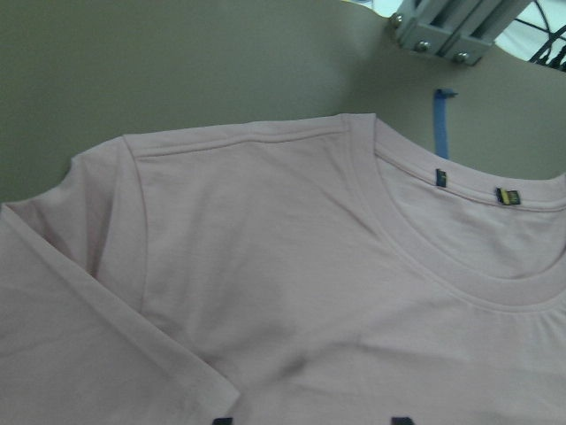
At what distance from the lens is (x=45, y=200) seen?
0.20 meters

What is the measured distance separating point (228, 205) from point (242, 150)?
0.04m

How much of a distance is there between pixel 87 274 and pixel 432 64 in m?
0.27

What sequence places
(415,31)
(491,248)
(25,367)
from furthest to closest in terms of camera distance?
(415,31) > (491,248) > (25,367)

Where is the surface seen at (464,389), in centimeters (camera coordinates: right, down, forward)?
(9.6, 9.3, 21.8)

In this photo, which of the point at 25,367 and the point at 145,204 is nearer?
the point at 25,367

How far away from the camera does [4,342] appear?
0.561 ft

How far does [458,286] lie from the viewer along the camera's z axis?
0.790 ft

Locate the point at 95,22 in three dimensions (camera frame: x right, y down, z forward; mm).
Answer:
(-111, -114, 242)

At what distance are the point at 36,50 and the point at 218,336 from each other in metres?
0.18

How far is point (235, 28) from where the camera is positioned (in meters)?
0.27

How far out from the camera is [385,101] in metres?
0.28

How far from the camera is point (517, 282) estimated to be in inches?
9.99

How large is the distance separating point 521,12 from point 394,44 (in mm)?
82

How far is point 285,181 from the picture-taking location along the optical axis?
9.32 inches

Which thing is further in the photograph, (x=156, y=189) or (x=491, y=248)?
(x=491, y=248)

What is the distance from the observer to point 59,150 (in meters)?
0.21

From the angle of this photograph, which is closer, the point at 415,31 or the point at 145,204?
the point at 145,204

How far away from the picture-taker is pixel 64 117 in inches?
8.49

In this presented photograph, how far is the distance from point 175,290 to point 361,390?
4.08 inches

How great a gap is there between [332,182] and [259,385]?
0.12 metres

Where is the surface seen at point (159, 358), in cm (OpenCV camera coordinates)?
(-5.6, 6.4, 18.5)

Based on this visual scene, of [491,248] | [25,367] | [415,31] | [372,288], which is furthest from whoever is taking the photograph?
[415,31]
